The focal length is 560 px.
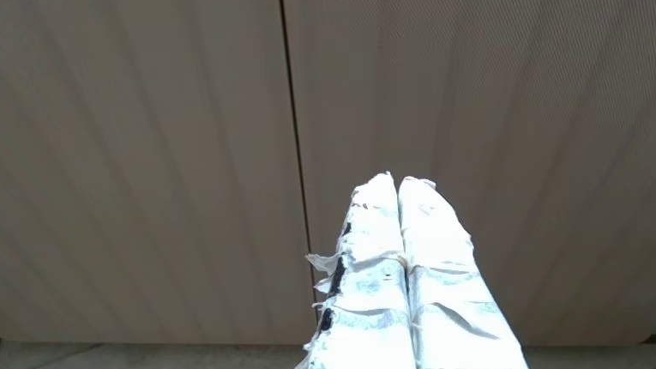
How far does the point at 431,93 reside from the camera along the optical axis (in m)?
0.368

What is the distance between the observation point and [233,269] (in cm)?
55.7

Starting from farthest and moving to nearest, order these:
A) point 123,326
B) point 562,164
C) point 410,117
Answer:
1. point 123,326
2. point 562,164
3. point 410,117

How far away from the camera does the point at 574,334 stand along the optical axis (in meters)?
0.676

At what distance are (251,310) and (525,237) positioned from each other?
0.312 m

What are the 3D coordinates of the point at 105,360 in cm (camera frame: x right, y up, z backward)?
(-31.0, -24.6, -77.0)

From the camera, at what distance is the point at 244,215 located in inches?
19.08

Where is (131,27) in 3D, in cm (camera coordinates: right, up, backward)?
(-11.4, 9.0, -33.8)

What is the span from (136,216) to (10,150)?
0.354 ft

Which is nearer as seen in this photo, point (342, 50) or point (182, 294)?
point (342, 50)

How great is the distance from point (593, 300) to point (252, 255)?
1.252 feet

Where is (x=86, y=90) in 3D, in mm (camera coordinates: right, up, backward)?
(-157, 60, -377)

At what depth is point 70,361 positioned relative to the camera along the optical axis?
0.772m

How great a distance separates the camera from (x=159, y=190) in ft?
1.508

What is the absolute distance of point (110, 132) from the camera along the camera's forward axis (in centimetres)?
40.9

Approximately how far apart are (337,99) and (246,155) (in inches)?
3.49

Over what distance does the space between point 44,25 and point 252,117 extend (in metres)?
0.133

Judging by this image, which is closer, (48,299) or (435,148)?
(435,148)

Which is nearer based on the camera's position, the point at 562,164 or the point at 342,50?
the point at 342,50

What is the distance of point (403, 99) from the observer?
37.3cm

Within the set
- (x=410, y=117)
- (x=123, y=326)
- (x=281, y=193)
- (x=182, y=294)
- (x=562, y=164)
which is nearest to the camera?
(x=410, y=117)

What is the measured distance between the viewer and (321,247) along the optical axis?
52.3 cm

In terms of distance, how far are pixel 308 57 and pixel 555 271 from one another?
0.358 metres
